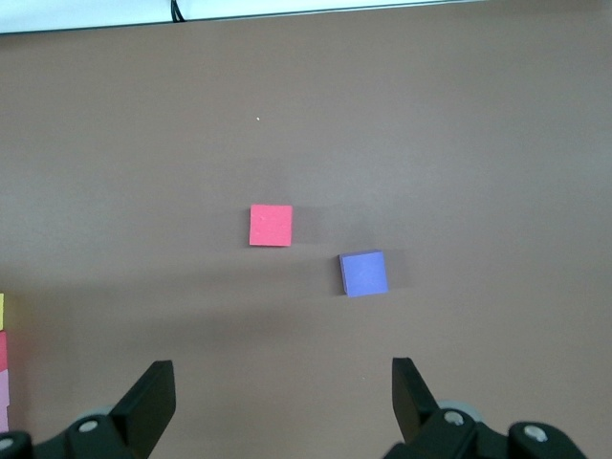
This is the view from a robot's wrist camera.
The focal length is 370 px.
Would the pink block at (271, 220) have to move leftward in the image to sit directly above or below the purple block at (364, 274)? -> no
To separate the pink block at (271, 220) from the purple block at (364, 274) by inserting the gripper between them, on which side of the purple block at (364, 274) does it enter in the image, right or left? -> left
